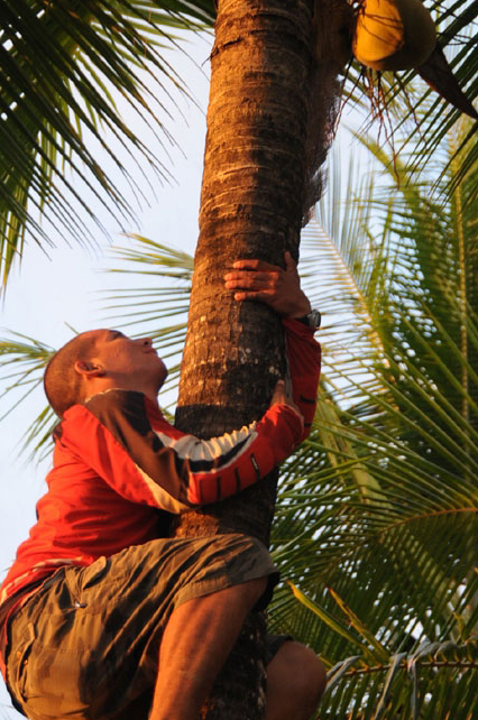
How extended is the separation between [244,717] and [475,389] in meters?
7.18

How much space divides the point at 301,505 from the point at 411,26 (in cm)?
562

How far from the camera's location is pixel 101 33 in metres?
9.64

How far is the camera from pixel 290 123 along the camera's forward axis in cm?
574

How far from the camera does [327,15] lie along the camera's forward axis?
664 cm

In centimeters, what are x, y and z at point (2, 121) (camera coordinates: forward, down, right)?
(863, -85, -84)

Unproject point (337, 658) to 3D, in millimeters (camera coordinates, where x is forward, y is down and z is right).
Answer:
(10221, 1257, 413)

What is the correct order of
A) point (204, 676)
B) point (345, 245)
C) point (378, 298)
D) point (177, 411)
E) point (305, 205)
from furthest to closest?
1. point (345, 245)
2. point (378, 298)
3. point (305, 205)
4. point (177, 411)
5. point (204, 676)

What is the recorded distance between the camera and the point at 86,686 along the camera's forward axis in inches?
191

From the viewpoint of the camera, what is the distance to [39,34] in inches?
343

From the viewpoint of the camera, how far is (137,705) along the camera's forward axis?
5055 mm

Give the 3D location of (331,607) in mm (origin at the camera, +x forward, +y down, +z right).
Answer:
(11324, 1152, 431)

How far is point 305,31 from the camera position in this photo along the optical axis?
610cm

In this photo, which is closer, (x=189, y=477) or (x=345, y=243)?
(x=189, y=477)

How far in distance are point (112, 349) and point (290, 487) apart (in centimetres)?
653

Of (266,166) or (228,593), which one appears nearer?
(228,593)

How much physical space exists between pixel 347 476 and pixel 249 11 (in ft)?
24.2

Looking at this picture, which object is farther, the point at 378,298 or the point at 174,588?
the point at 378,298

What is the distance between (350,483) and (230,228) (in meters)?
7.59

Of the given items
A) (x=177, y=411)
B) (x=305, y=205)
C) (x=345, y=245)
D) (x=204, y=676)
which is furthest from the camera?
(x=345, y=245)

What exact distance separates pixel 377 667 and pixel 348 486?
13.0 feet

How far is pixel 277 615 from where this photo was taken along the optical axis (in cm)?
1140

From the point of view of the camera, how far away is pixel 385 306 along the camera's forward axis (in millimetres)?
12690
